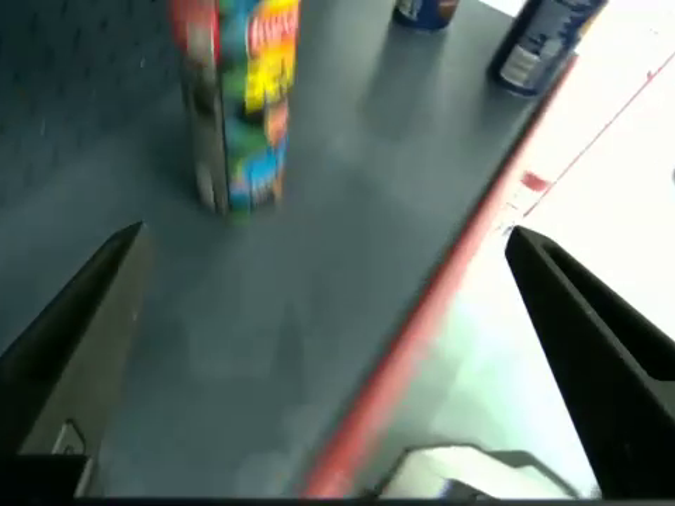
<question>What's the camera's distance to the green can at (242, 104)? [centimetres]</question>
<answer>26.2 cm</answer>
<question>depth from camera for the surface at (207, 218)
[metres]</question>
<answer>0.354 m</answer>
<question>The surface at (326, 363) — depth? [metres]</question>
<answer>0.308 m</answer>
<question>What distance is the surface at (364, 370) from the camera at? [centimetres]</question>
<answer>30.9 cm</answer>
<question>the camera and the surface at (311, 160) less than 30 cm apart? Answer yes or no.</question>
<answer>no</answer>
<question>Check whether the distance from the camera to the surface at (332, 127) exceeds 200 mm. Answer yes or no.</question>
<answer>yes</answer>
